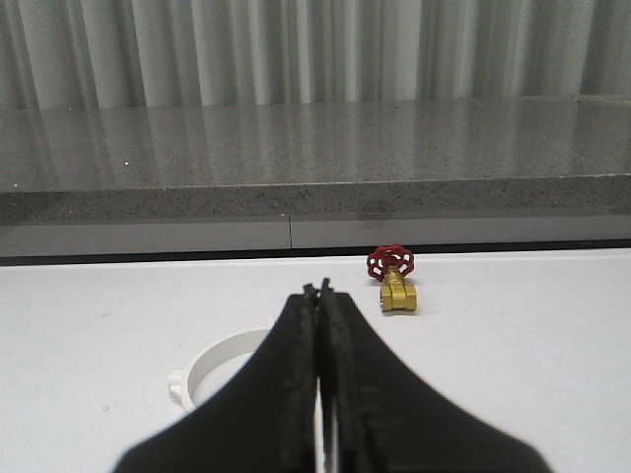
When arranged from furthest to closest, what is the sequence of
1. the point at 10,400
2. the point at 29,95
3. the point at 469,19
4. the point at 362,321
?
the point at 29,95, the point at 469,19, the point at 10,400, the point at 362,321

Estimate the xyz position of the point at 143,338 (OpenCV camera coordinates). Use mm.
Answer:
(-164, 118, 463)

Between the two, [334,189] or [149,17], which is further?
[149,17]

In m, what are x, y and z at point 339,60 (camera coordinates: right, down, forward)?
(0.053, -0.347, 1.093)

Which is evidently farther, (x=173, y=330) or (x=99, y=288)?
(x=99, y=288)

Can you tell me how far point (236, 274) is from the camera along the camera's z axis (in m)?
0.57

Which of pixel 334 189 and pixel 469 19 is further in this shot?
pixel 469 19

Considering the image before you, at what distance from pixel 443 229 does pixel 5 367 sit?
0.47 meters

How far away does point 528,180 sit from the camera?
1.816ft

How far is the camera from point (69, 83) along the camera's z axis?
3.770 feet

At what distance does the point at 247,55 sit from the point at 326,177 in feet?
1.99

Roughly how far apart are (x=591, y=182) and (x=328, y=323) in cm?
54.7

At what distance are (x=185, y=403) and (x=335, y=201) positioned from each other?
0.956ft

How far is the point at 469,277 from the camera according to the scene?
54.4cm

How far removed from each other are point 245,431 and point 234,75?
3.698 feet

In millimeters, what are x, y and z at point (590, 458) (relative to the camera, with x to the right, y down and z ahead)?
(180, 160, 319)

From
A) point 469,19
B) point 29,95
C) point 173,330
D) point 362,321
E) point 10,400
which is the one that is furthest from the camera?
point 29,95

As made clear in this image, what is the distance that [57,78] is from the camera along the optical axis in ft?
3.75

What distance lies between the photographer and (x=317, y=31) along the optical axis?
3.489 feet

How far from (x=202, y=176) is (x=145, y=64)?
642 millimetres

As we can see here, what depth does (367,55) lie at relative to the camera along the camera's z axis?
1081 mm

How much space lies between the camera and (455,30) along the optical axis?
1065 mm

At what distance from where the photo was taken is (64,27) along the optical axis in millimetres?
1105
